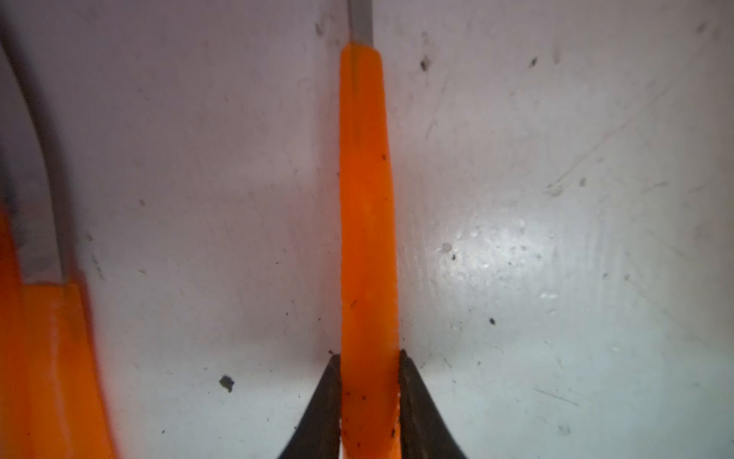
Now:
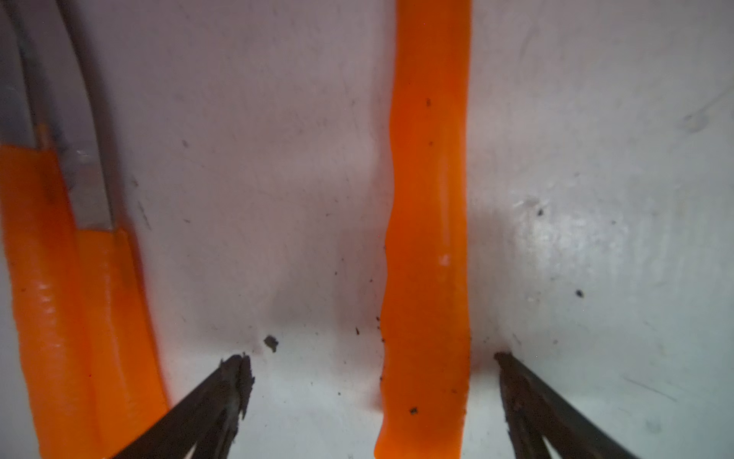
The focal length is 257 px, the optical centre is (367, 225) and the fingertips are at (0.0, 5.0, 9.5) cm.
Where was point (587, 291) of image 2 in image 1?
[498, 319]
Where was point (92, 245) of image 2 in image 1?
[39, 300]
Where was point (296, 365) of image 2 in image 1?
[251, 403]
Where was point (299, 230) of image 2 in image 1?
[251, 276]
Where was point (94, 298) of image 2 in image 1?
[37, 354]
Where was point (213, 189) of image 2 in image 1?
[169, 242]
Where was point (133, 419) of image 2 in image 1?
out of view
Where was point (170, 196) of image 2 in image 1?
[125, 249]
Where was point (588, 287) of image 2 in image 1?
[498, 316]
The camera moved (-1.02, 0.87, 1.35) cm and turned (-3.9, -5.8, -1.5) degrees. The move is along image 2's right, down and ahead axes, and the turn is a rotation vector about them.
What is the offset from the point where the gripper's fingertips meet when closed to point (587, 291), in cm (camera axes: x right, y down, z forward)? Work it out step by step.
In image 1: (498, 319)
Lens distortion: small
Without the rotation = (498, 319) rotated by (3.9, 5.8, 1.5) degrees = (527, 308)
Parallax in x = 527 - 587 = -60 px
Pixels from centre = 527 - 367 = 160 px
Depth = (focal length * move right - pixels from centre * move ahead) / parallax = (257 * (-1.02) - 160 * 1.35) / (-60) = (-262.14 - 216) / (-60) = -478.14 / (-60) = 8.0 cm
Right of the camera: about 6.9 cm
Down from the camera: about 1.9 cm
From the fingertips = (right, down, depth) - fingertips = (6.9, 1.9, 8.0) - (0.0, 5.0, 9.5) = (6.9, -3.1, -1.5) cm
Between the fingers? no
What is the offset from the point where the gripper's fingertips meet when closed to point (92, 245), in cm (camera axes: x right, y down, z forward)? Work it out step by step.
In image 1: (39, 300)
Lens distortion: small, but non-square pixels can throw off triangulation
Estimated depth: about 8.9 cm
Right of the camera = (x - centre x) * depth / focal length = (92 - 367) * 8.9 / 257 = -9.5 cm
Down from the camera = (y - centre y) * depth / focal length = (245 - 225) * 8.9 / 257 = 0.7 cm
From the fingertips = (right, down, depth) - fingertips = (-9.5, 0.7, 8.9) - (0.0, 5.0, 9.5) = (-9.5, -4.3, -0.6) cm
Between the fingers? no
